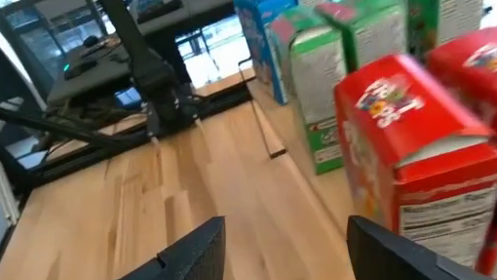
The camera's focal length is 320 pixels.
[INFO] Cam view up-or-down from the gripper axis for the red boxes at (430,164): up
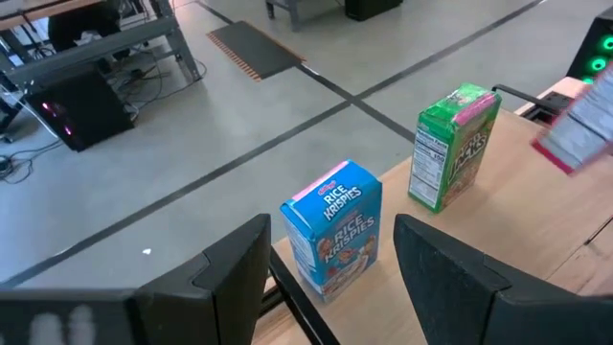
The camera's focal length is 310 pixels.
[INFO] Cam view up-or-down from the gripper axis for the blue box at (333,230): down
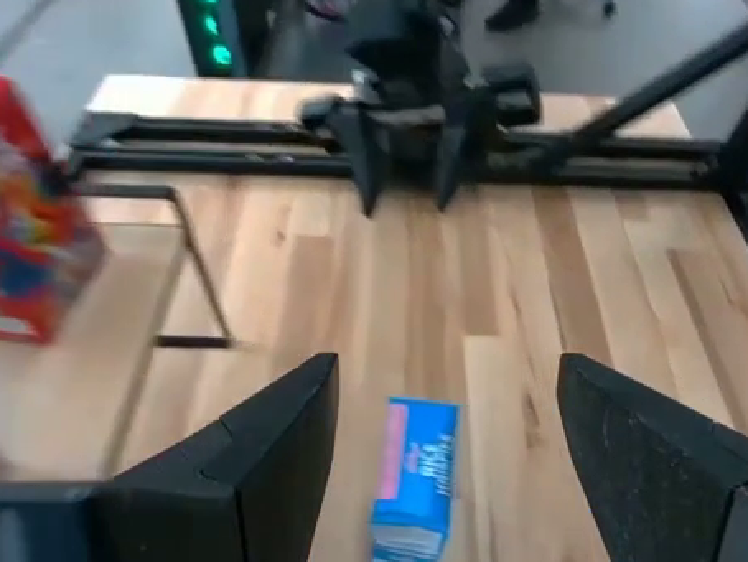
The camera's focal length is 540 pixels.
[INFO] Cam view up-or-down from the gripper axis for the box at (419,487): down
